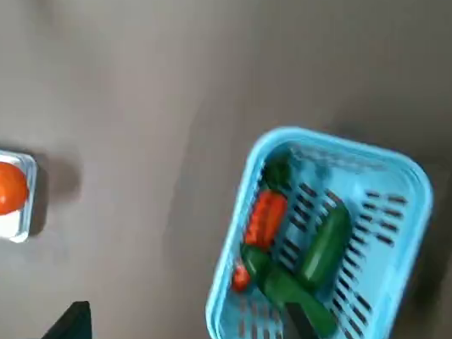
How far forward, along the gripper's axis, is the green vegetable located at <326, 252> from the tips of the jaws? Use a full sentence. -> Along the gripper's pointing direction, the green vegetable located at <326, 252> lies ahead of the fingertips by 31.1 centimetres.
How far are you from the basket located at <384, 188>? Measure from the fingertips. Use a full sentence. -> Distance from the claw tips to the basket located at <384, 188> is estimated at 36.6 centimetres.
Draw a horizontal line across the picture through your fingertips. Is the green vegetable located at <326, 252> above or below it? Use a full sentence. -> In the picture, the green vegetable located at <326, 252> is above the fingertips.
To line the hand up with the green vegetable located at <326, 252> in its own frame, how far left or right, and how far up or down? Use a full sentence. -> The in-plane displacement from the gripper axis to the green vegetable located at <326, 252> amounts to 17.8 centimetres right and 7.1 centimetres down.
